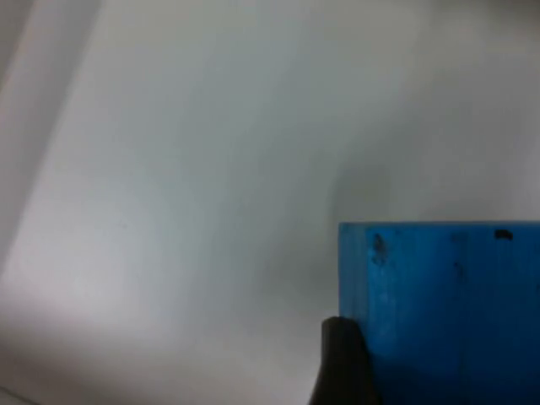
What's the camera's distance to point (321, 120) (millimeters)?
Point (321, 120) lies at roughly 213 mm from the camera.

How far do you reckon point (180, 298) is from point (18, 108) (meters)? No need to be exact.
A straight line from point (180, 298) to point (18, 108) would be 0.11 m long.

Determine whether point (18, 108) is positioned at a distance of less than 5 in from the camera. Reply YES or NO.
NO

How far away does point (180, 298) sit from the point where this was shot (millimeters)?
Measured from the camera, point (180, 298) is 203 mm away.

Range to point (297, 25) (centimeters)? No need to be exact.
The distance between the lens and point (297, 25) is 22 cm.

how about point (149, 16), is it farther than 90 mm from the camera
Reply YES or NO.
YES

